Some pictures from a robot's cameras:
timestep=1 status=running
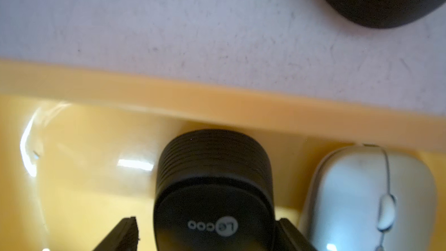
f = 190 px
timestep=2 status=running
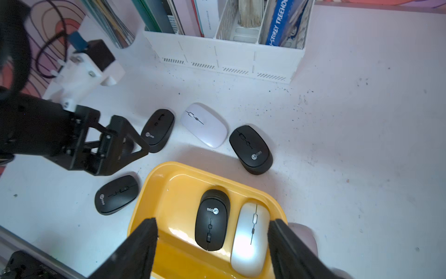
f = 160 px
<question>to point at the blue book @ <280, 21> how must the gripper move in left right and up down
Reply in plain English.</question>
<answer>4.3 inches to the right and 5.4 inches up to line up with the blue book @ <280, 21>.</answer>
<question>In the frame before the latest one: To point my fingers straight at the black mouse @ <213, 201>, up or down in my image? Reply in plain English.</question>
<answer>Up, in the camera frame.</answer>
